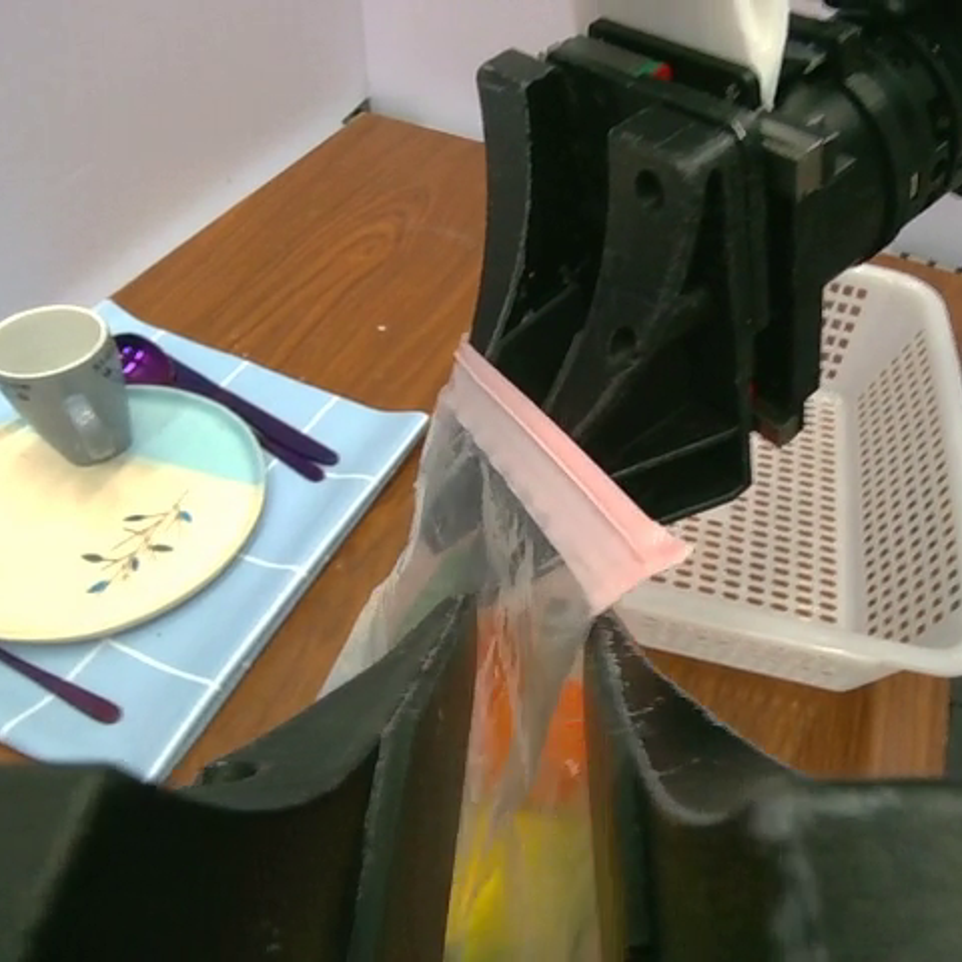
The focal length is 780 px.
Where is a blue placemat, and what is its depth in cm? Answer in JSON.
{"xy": [287, 522], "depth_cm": 51.0}
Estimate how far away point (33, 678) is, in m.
0.43
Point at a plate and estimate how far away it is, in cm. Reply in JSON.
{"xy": [57, 526], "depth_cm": 48.6}
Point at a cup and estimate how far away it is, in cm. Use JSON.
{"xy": [53, 377], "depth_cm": 45.3}
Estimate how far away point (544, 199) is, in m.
0.18
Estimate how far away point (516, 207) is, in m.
0.18
